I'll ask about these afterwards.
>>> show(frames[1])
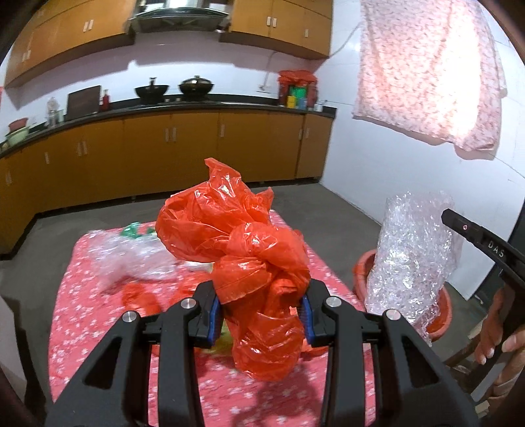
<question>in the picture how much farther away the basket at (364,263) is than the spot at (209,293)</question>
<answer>302 mm.</answer>
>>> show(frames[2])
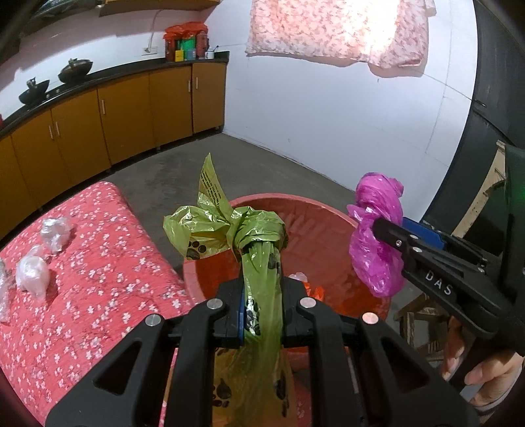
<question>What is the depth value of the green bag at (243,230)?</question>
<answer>108 mm.</answer>
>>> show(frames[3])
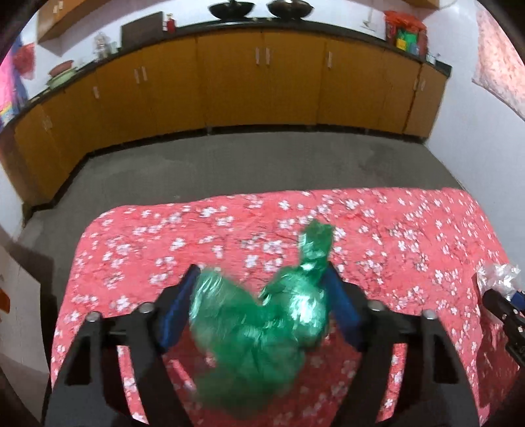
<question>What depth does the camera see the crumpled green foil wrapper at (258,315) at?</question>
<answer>79 mm.</answer>
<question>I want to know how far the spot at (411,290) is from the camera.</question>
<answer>117 mm.</answer>
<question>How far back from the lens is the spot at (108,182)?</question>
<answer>1006 mm.</answer>
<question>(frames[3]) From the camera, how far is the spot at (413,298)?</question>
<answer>112 mm.</answer>
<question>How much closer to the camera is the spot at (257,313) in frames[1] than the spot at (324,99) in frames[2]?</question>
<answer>1047 mm.</answer>
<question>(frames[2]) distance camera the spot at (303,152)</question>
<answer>1458 mm.</answer>
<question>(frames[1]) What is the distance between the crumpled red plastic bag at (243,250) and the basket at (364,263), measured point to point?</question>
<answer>389 mm.</answer>
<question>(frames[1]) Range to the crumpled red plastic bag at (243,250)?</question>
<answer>84 mm.</answer>
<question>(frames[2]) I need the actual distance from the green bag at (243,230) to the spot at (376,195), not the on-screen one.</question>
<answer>129 mm.</answer>
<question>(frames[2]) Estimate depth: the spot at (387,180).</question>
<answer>167 mm.</answer>
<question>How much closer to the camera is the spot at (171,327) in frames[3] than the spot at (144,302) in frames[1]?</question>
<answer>147 mm.</answer>
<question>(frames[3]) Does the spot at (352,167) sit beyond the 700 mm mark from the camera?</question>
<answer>Yes.</answer>
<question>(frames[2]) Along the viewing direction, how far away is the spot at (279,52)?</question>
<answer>1107 mm.</answer>
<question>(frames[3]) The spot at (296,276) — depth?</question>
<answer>90 mm.</answer>
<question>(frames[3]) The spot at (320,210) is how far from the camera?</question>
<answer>172 mm.</answer>
